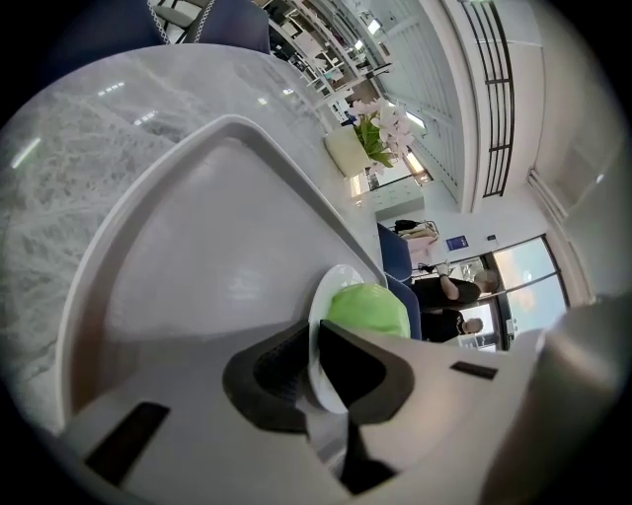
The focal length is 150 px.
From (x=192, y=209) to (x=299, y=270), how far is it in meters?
0.092

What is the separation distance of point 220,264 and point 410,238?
3.286 meters

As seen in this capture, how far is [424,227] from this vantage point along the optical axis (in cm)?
266.6

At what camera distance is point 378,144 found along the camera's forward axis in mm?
281

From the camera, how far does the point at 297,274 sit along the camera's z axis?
0.126 m

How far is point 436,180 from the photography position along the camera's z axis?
9.913 ft

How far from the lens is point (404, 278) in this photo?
0.652m

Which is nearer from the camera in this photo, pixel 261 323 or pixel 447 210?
pixel 261 323

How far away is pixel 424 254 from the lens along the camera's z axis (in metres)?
2.657

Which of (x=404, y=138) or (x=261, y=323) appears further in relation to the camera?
(x=404, y=138)

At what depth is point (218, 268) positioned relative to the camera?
76mm

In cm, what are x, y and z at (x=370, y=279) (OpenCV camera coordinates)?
(11.0, 6.4, 28.4)

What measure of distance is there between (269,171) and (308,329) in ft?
0.434

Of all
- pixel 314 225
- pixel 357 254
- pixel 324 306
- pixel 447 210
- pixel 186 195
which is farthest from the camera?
pixel 447 210

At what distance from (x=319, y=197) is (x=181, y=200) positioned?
4.88 inches

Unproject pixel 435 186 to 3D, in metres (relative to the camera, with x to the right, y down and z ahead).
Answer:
(3.015, -1.522, 3.001)

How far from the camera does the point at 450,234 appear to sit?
2.499 meters

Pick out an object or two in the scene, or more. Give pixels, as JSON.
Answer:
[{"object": "cabbage", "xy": [368, 308]}]
